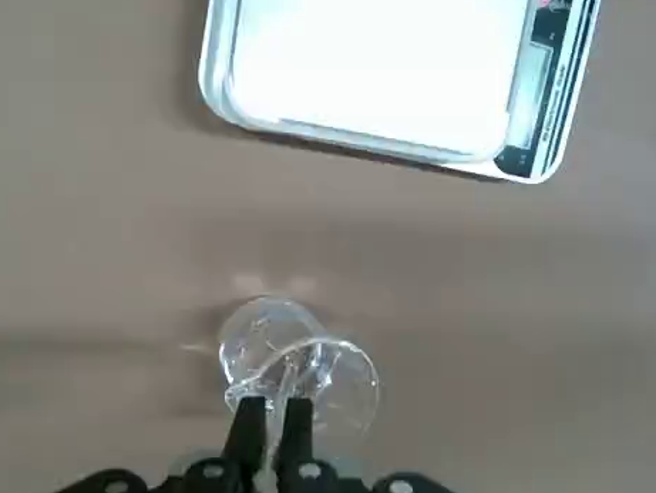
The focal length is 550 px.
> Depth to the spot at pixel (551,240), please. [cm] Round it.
34 cm.
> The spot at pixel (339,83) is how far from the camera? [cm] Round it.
24 cm.
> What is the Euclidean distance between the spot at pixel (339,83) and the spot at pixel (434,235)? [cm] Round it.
11 cm.
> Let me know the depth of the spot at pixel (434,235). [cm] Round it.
31 cm.
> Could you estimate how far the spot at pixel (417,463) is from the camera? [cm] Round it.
34 cm.
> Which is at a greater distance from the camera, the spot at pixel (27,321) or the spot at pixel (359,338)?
The spot at pixel (359,338).
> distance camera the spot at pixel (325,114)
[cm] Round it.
24 cm.
